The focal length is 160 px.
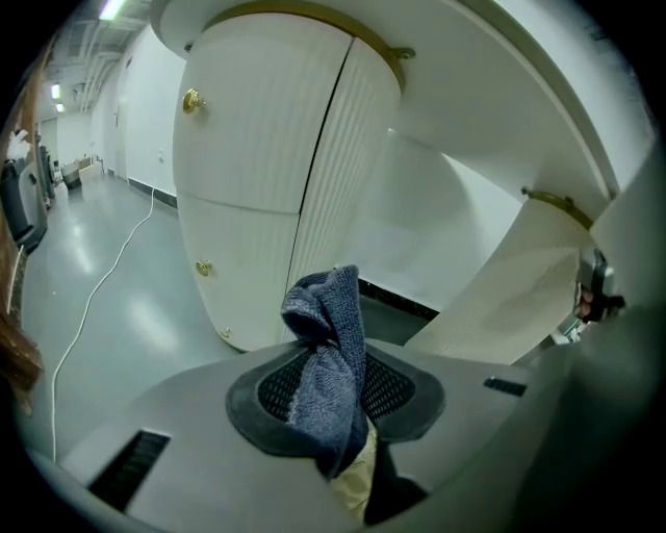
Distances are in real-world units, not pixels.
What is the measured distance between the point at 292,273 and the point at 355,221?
0.480 m

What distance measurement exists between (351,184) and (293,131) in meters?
0.116

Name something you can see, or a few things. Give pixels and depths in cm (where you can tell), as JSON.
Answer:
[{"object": "seat", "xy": [354, 489]}, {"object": "cloth", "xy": [327, 358], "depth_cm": 8.2}]

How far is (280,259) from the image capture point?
0.761ft

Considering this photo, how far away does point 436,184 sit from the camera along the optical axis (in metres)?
0.501

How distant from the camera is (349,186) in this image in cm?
22.1

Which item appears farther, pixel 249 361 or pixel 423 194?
pixel 423 194

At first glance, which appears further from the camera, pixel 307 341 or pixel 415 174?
pixel 415 174

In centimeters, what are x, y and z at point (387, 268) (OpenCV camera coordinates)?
(26.8, 1.9, 73.7)

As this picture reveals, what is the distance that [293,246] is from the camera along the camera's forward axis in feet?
0.749

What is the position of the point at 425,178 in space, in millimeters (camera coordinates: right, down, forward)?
(352, -326, 503)

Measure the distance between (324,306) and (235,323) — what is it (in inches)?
13.66

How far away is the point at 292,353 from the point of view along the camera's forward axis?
7.9 centimetres

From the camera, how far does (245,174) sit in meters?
0.144

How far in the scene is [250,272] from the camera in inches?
9.07

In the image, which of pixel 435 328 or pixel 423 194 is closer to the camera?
pixel 435 328

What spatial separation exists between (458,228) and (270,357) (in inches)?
30.22

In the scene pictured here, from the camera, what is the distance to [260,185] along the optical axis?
6.13 inches
